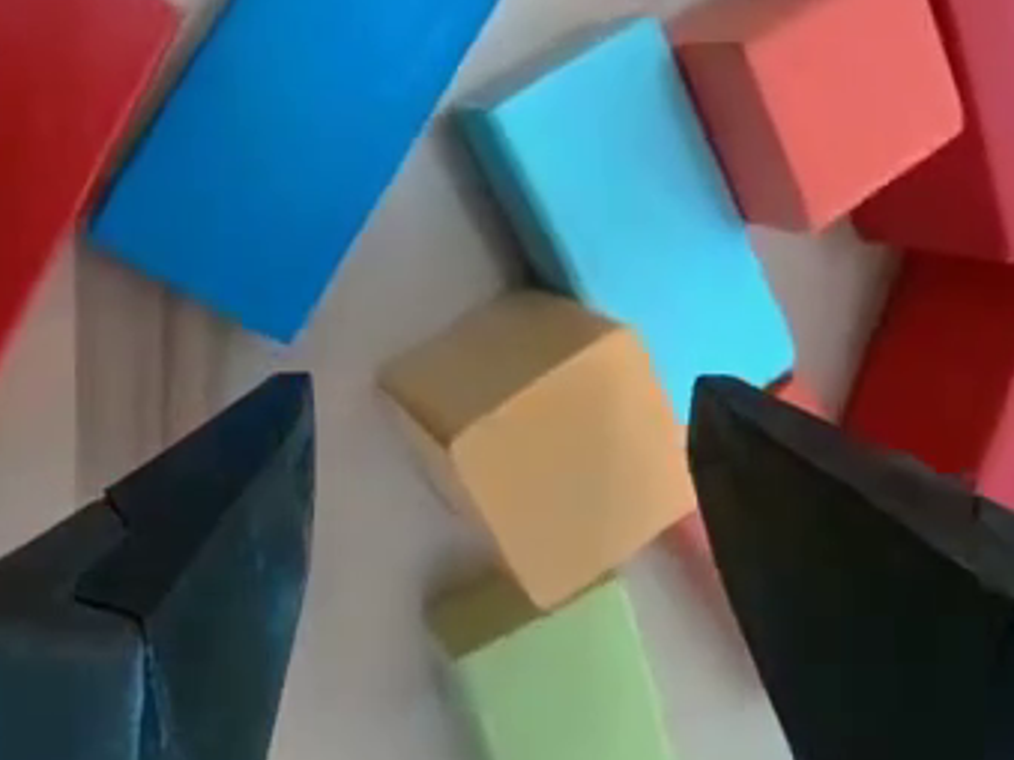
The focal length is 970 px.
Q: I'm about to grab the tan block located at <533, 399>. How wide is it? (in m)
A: 0.030m
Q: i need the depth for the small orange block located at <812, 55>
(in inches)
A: 5.0in
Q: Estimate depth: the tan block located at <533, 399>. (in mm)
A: 120mm
